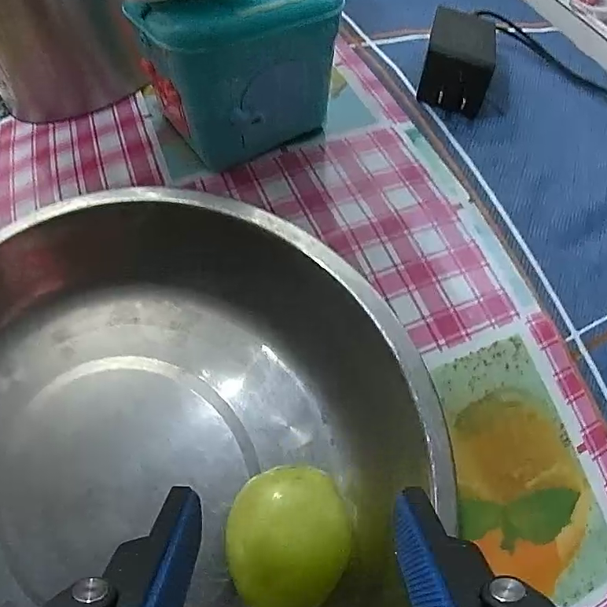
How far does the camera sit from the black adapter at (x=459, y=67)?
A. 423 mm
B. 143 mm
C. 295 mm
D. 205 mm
D.
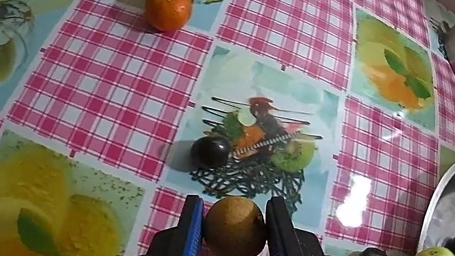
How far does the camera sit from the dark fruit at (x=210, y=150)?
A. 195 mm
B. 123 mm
A.
